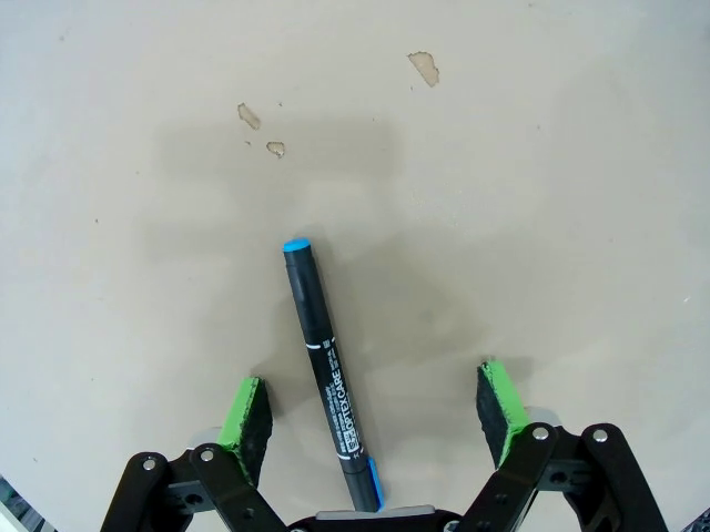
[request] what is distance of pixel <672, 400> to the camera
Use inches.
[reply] about 6.0 inches
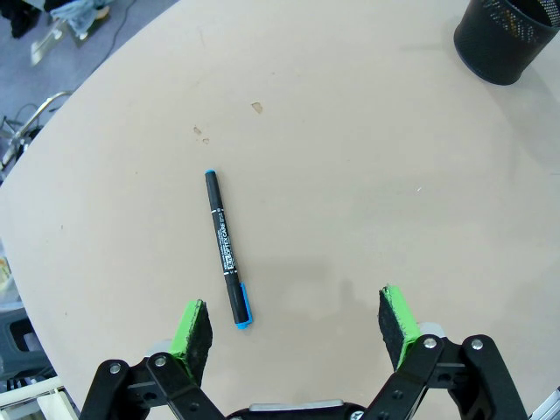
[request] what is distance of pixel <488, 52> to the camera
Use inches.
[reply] about 7.9 inches
